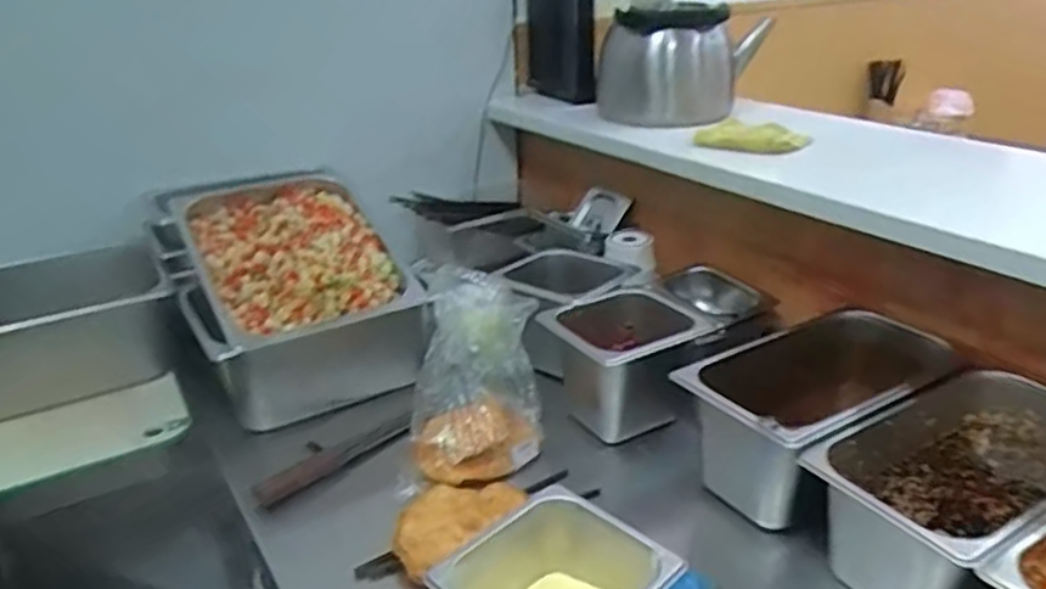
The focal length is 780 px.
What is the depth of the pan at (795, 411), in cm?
94.2
